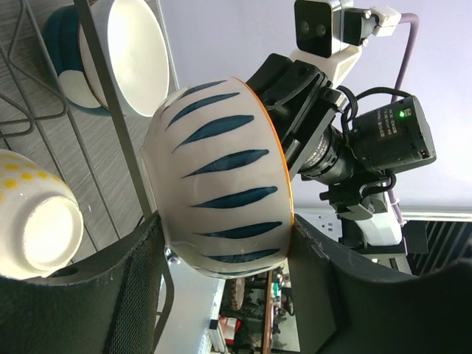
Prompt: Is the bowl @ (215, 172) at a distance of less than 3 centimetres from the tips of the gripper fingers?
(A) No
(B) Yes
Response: (A) No

